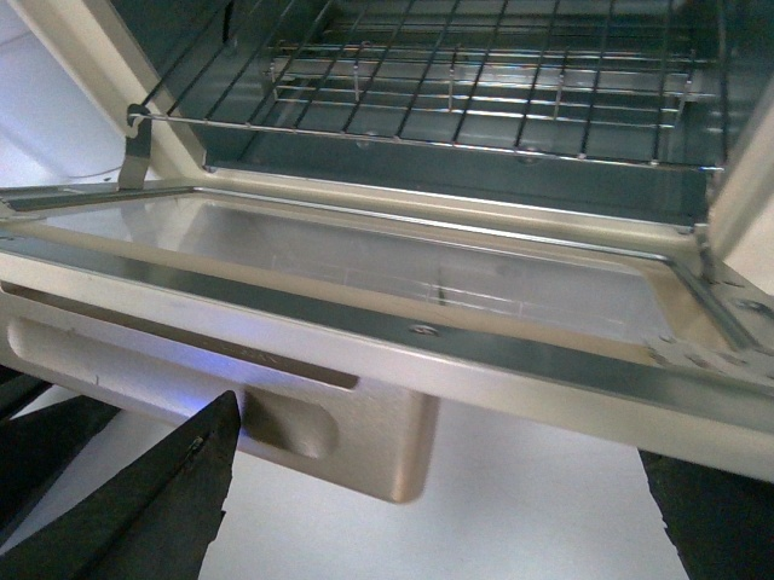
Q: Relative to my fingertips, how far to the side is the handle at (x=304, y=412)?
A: 2.5 centimeters to the left
